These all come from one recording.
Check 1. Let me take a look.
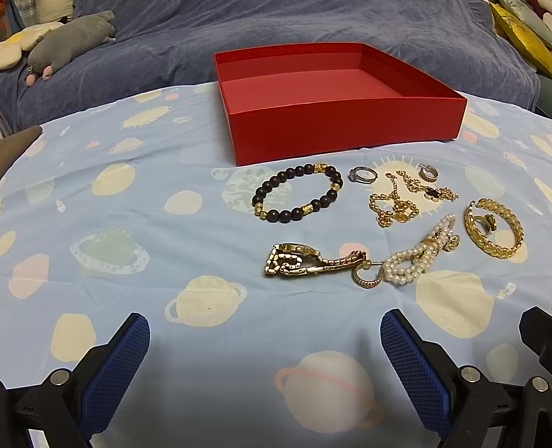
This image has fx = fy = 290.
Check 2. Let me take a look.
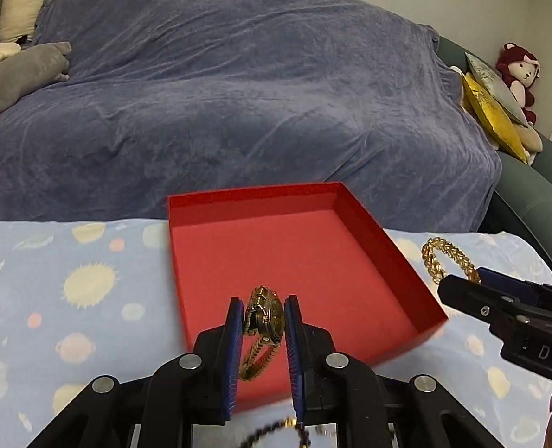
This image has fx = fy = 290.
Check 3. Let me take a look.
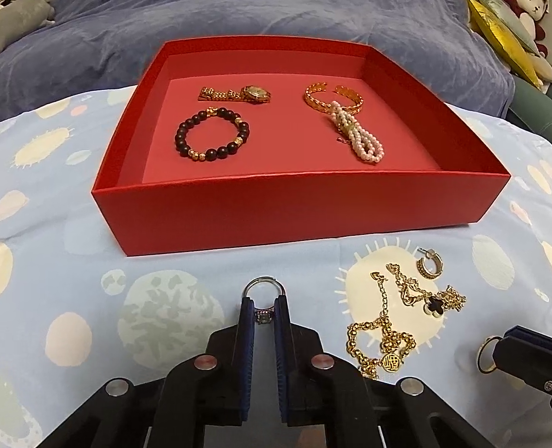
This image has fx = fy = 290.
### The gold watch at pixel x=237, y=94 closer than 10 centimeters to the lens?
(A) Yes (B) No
B

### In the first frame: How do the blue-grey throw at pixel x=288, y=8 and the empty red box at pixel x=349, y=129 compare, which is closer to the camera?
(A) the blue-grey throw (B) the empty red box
B

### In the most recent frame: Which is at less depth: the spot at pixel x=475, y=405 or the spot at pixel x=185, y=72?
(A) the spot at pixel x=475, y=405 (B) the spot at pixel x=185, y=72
A

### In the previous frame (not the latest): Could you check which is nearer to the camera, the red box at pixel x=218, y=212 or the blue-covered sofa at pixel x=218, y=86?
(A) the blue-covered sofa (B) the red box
B

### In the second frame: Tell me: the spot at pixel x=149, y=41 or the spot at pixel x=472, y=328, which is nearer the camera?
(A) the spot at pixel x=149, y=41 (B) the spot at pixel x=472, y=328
B

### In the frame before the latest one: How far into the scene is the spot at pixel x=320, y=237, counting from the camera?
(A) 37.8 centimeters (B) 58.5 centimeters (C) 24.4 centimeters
A

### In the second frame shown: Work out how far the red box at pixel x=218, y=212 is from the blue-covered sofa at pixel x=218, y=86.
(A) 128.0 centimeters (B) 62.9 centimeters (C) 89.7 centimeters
B

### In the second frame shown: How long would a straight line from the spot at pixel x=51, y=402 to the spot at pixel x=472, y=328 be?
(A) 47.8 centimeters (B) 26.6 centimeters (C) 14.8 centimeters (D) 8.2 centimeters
A

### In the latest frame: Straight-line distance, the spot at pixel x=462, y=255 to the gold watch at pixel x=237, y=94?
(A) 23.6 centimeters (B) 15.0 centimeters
A

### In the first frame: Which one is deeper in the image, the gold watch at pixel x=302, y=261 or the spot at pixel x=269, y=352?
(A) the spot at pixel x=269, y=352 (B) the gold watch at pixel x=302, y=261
B

